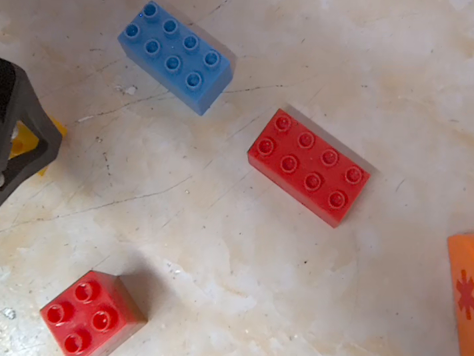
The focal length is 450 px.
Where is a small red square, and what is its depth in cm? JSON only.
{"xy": [91, 316], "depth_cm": 21.6}
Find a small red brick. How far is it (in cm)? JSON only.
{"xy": [314, 172], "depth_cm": 25.4}
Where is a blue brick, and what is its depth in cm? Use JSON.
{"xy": [185, 63], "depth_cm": 26.9}
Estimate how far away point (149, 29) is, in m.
0.274
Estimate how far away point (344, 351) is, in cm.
25.2
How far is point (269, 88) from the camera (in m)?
0.286
